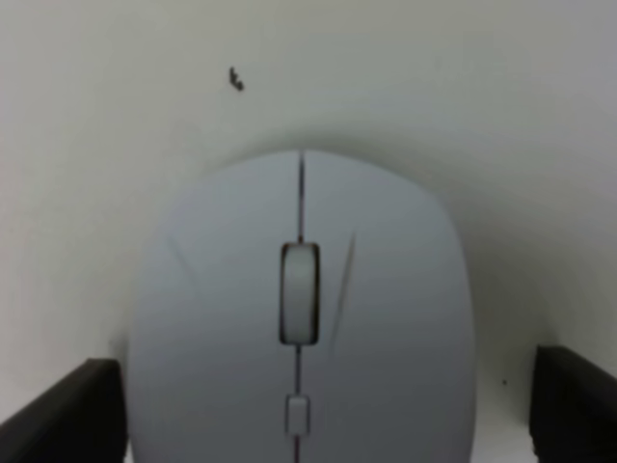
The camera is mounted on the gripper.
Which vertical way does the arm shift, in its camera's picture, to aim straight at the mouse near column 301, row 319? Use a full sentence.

In the gripper's camera frame, the direction toward the mouse near column 301, row 319 is up.

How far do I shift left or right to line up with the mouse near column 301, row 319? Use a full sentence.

Measured left/right from the fingertips, the mouse near column 301, row 319 sits 0.4 cm left.

